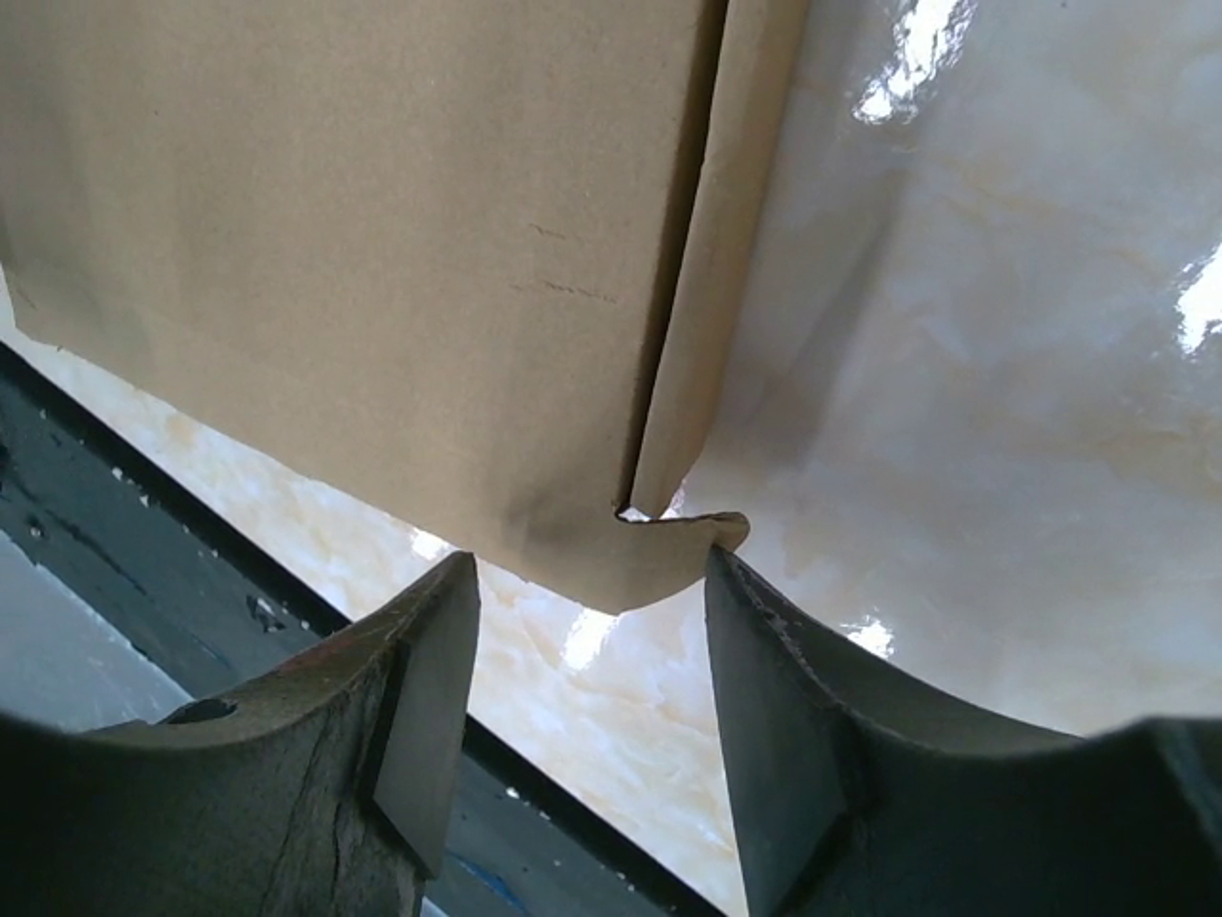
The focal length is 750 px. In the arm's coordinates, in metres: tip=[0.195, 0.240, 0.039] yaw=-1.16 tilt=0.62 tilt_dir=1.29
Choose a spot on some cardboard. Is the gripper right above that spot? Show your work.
Cardboard: at (426, 243)
Going straight down, the gripper lands at: (592, 566)
Gap right in the image ≈ -0.031 m
Gap up in the image ≈ 0.061 m
Image right, in the arm's axes = (cos(yaw), sin(yaw)) = (cos(-1.16), sin(-1.16)) = (0.399, -0.917)
Image up, in the arm's axes = (-sin(yaw), cos(yaw)) = (0.917, 0.399)
Move = gap right × image right + gap up × image up = -0.031 × (0.399, -0.917) + 0.061 × (0.917, 0.399) = (0.044, 0.053) m
Target = tip + move = (0.195, 0.240) + (0.044, 0.053) = (0.239, 0.293) m
Distance to move = √(0.044² + 0.053²) = 0.069 m
Lined up (within 0.02 m)? 0.069 ≥ 0.02, so no
